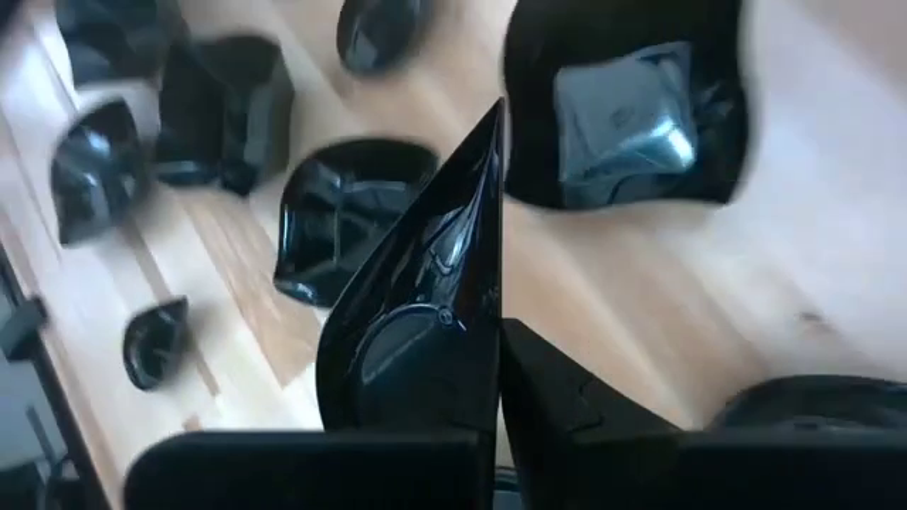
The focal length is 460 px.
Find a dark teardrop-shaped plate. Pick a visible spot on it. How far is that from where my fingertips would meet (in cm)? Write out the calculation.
Where the fingertips would meet: pixel (497, 335), depth ≈ 10.9 cm
Dark teardrop-shaped plate: pixel (99, 169), depth ≈ 30.1 cm
Ahead = object depth - fingertip depth = 30.1 - 10.9 = 19.2 cm
Right of the fingertips ≈ -24.5 cm
Down from the fingertips ≈ -7.7 cm
Total distance = √(ahead² + right² + down²) = √(19.2² + (-24.5)² + (-7.7)²) = 32.1 cm
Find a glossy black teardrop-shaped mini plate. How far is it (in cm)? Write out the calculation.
Pixel: (355, 186)
Edges: (276, 285), (390, 138)
Apparent size = √((390 - 276)² + (285 - 138)²) = 186 px
True size ≈ 9.7 cm
Distance from the camera = focal length × true size / apparent size = 460 × 9.7 / 186 = 24.0 cm
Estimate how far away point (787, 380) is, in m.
0.177
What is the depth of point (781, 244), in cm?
18.0
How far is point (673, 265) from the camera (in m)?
0.194
